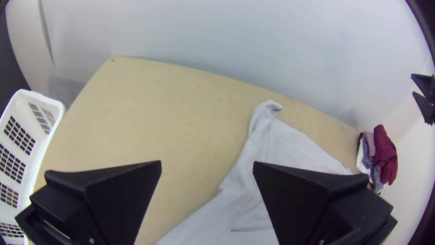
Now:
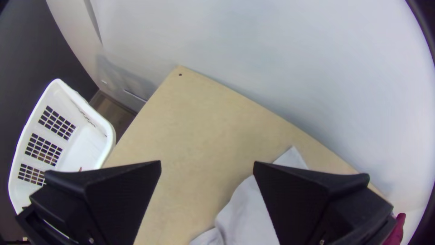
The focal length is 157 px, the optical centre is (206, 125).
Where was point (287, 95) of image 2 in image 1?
[195, 48]
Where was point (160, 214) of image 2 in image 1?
[100, 156]
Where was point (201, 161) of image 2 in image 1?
[132, 105]
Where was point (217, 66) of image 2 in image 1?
[139, 44]
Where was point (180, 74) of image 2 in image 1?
[112, 60]
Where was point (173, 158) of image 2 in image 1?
[110, 109]
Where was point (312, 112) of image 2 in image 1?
[222, 56]
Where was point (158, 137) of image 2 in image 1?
[97, 99]
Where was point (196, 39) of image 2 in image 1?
[122, 28]
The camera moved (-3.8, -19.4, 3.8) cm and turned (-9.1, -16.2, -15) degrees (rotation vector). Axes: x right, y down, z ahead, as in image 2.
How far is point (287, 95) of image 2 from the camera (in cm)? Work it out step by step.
Match in image 1: (195, 48)
Lens distortion: too large to triangulate
Depth by eye ≈ 30.6 cm
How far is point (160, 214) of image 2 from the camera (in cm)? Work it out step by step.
Match in image 1: (100, 156)
Lens distortion: too large to triangulate
Depth by eye ≈ 25.1 cm
